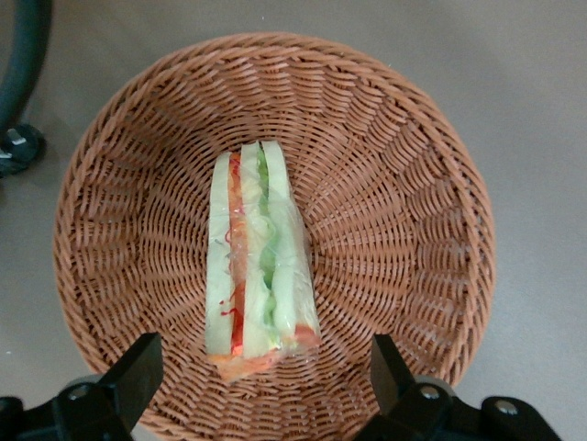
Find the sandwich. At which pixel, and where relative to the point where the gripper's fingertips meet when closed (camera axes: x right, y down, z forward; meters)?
(257, 266), offset (-0.007, -0.032, 0.015)

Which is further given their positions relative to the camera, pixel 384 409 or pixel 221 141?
pixel 221 141

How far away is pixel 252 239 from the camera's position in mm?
189

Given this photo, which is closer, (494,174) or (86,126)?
(494,174)

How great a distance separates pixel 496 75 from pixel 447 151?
10.0 cm

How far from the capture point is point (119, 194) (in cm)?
26.5

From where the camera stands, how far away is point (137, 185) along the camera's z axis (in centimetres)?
27.2

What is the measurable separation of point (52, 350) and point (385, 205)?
1.029 feet

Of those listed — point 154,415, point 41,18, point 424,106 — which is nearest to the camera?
point 424,106

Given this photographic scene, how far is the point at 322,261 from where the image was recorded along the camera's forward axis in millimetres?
269

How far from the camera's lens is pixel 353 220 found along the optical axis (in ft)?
0.860

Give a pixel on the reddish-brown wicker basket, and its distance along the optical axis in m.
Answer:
(413,184), 0.246 m

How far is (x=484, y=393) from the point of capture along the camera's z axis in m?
0.281

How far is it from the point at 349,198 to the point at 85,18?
25.5 centimetres

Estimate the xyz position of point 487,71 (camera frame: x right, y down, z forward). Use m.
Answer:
(0.140, -0.112, 0.258)

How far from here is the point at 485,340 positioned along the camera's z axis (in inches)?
10.89

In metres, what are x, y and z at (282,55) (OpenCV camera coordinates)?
(-0.008, -0.105, 0.219)

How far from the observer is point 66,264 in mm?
244
